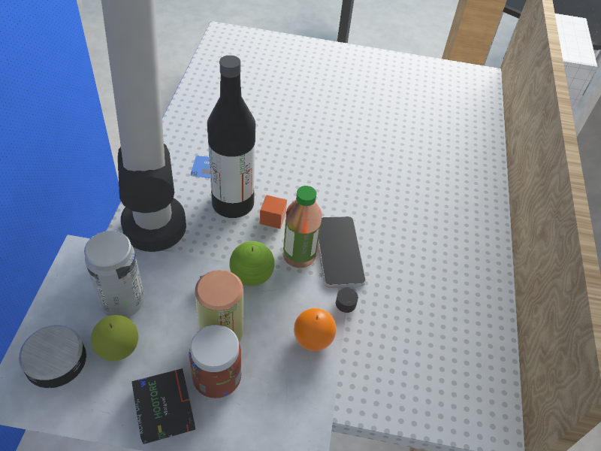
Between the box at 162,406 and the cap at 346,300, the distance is 318 mm.
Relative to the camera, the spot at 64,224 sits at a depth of 1651 mm.
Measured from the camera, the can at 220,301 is 817 mm away.
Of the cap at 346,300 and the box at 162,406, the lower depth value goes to the box.
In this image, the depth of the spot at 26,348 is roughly 847 mm.
